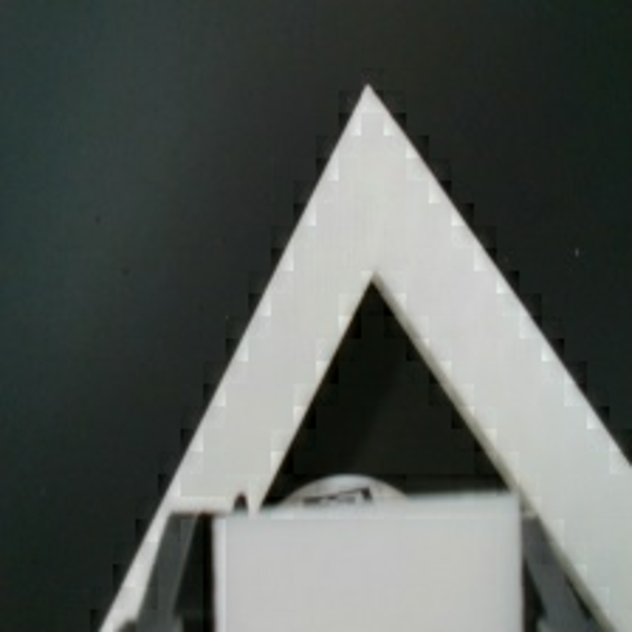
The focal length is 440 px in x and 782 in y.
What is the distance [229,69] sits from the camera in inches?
6.04

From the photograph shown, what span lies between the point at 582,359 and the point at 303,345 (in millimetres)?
91

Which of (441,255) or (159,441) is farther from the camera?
(159,441)

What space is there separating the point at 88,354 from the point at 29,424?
2.6cm

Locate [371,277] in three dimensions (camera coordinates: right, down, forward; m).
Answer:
(0.014, -0.005, 0.120)

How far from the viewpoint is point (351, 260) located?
12.0 cm

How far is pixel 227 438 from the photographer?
122mm

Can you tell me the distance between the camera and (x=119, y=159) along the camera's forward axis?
15.6cm

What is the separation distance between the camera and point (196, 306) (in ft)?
0.503

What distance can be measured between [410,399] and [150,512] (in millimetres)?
91

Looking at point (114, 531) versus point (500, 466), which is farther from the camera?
point (114, 531)

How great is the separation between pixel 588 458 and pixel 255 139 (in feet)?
0.369

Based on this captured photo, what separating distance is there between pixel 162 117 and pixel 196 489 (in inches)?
3.00

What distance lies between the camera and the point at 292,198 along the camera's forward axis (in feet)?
0.496

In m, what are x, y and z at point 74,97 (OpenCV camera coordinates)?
(-0.086, -0.042, 0.157)

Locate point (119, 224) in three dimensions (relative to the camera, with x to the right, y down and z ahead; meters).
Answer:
(-0.070, -0.017, 0.156)

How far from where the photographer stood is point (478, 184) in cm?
14.7

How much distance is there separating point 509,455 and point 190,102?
11.9 cm

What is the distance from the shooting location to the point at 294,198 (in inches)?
5.95

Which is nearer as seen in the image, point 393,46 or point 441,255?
point 441,255

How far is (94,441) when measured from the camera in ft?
0.510
